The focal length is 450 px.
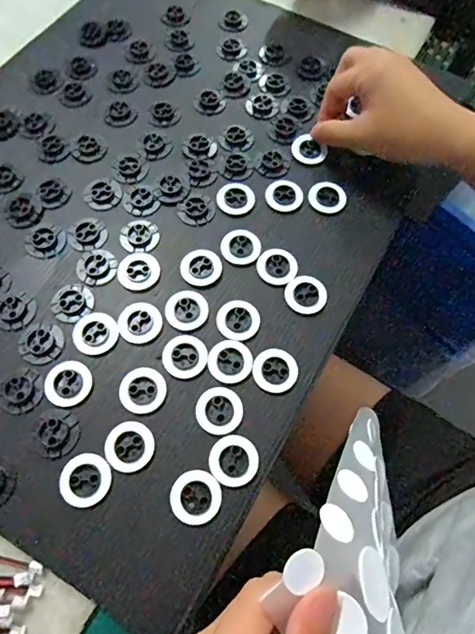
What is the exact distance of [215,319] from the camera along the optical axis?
30.0 cm

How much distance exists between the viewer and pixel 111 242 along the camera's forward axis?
1.057ft

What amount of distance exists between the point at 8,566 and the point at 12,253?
7.76 inches

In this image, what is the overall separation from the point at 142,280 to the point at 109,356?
57mm

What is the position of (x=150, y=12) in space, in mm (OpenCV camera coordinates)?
(-80, -280, 417)

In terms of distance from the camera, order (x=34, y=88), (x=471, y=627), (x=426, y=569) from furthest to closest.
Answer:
(x=34, y=88) → (x=426, y=569) → (x=471, y=627)

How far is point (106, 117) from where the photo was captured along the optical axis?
36.7cm

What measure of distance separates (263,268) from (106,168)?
0.477 ft

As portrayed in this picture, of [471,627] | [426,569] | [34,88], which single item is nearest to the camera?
[471,627]

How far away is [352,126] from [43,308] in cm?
24.7

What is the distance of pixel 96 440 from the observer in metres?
0.27

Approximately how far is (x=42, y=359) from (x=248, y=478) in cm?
14.8

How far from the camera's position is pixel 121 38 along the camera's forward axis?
40.2cm

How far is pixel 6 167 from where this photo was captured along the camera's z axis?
0.34m

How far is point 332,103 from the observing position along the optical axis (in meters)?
0.34

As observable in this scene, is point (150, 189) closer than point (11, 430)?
No

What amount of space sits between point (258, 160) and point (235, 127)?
0.04 metres

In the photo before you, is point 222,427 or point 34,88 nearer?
point 222,427

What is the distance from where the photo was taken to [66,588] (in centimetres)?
24.3

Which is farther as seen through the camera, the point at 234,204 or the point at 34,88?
the point at 34,88

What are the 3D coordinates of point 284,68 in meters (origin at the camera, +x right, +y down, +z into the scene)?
(0.041, -0.217, 0.395)

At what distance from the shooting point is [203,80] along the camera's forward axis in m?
0.39

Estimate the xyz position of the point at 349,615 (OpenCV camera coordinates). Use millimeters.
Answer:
(47, 124, 187)
